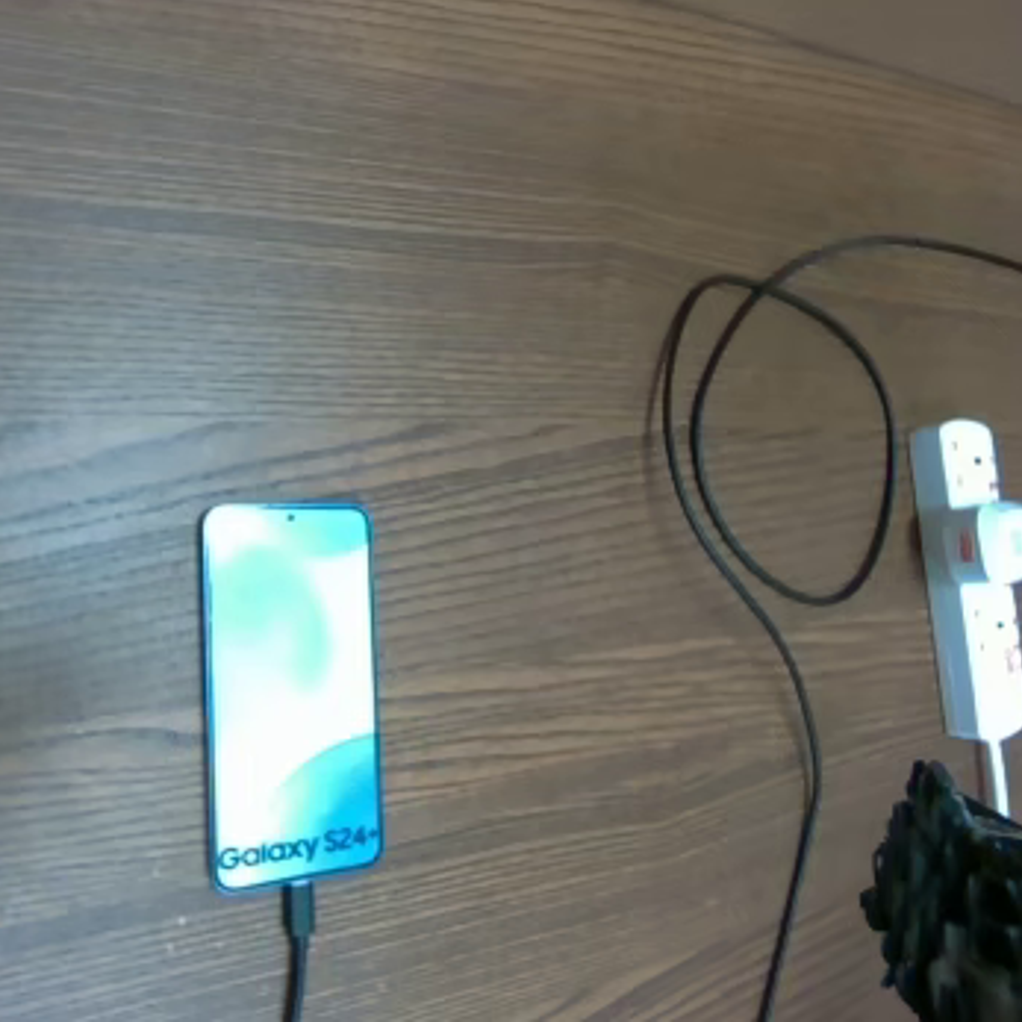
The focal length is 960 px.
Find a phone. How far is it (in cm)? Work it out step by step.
Location: (290, 664)
Edge pixels: (285, 506), (297, 880)
Apparent span = sqrt((297 - 285)^2 + (880 - 506)^2) = 374 px
Actual span: about 15.7 cm
Depth = focal length * actual span / apparent span = 960 * 15.7 / 374 = 40.3 cm
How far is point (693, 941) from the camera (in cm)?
50.8
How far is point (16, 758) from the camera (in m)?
0.362
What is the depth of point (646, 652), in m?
0.513
